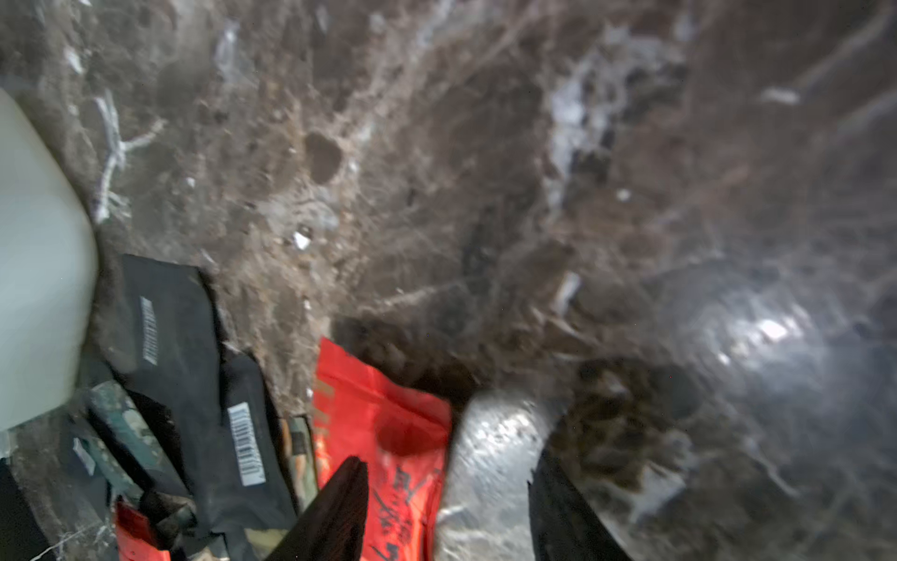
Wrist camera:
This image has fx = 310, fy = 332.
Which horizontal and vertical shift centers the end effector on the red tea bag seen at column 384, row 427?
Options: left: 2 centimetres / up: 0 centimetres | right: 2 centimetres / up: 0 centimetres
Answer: left: 2 centimetres / up: 0 centimetres
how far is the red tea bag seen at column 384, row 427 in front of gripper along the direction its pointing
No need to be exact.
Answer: 1 centimetre.
